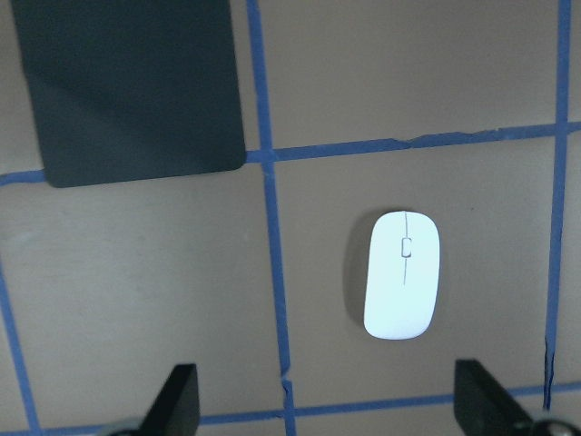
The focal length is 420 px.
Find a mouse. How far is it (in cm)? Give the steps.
Pixel: (404, 247)
Edge pixels: (397, 339), (408, 211)
Size in pixels = √((408 - 397)² + (339 - 211)²) = 128 px
Real size ≈ 11.4 cm
Distance = focal length · real size / size in pixels = 420 · 11.4 / 128 = 37.4 cm
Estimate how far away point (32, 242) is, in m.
0.356
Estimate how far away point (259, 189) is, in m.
0.349
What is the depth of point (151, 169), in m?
0.343
